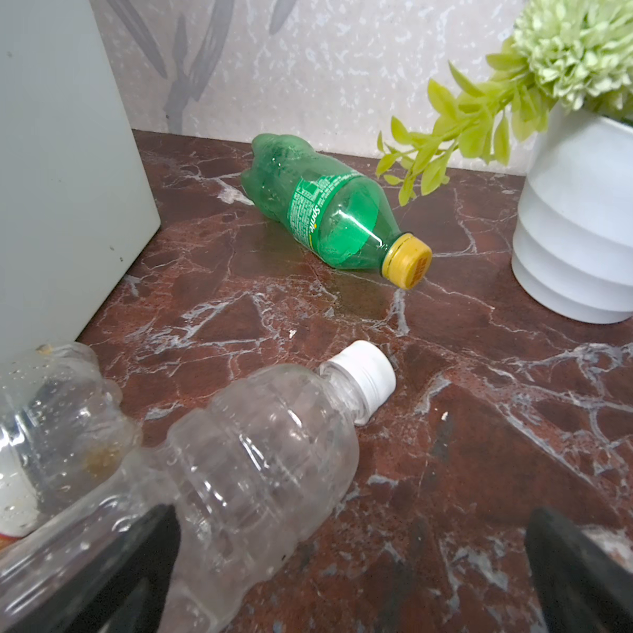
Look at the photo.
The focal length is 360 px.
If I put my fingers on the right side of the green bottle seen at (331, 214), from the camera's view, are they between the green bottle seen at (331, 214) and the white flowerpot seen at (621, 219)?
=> yes
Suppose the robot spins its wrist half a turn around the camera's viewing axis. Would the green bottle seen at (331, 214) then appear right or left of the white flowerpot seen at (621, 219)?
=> right
